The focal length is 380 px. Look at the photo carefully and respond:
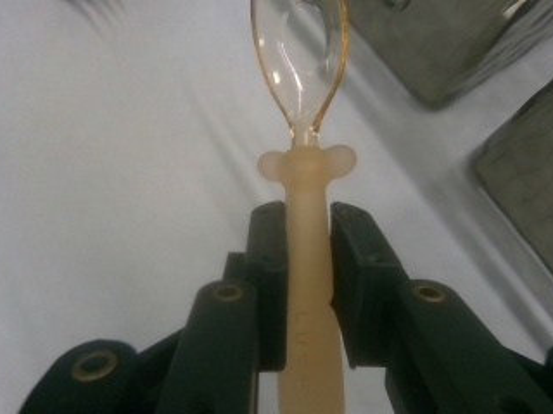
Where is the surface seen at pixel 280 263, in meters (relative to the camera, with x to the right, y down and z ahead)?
(0.001, 0.011, 0.074)

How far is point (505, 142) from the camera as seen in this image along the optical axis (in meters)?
0.138

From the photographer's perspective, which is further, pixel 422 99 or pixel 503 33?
pixel 422 99

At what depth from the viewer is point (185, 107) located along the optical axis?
175 mm

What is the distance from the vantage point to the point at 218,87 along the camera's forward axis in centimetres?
17.8

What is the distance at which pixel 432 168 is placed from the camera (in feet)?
0.542

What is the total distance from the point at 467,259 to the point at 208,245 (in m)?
0.108

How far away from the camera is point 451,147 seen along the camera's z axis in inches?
6.60

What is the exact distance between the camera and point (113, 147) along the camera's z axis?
0.171m

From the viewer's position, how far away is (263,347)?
0.073 m

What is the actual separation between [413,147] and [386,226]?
39 mm

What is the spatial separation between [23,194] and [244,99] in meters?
0.108

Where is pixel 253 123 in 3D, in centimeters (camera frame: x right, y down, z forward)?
(-1.1, -3.8, 17.3)

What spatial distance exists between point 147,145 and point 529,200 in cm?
15.9

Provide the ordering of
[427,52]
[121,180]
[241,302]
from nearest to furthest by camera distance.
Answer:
[241,302], [427,52], [121,180]

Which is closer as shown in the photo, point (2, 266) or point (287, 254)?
point (287, 254)

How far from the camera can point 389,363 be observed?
0.234ft

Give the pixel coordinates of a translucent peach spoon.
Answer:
(301, 59)
